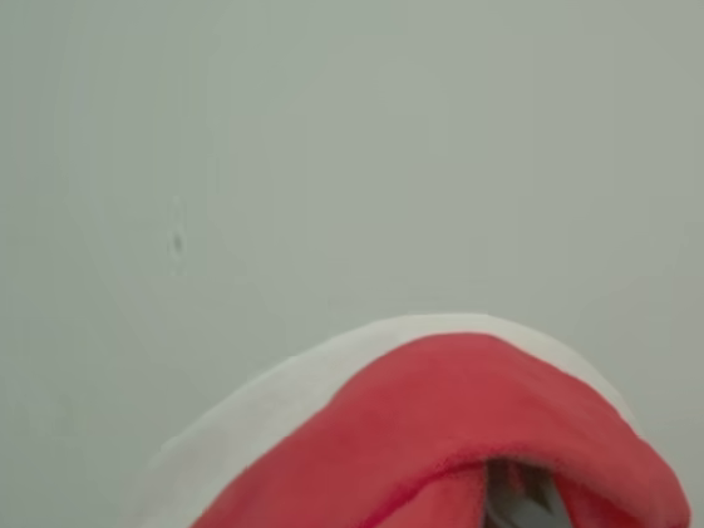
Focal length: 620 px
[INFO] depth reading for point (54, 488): 46.4 centimetres
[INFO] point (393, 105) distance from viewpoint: 43.7 centimetres
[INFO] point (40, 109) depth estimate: 43.6 centimetres
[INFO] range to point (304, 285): 45.0 centimetres
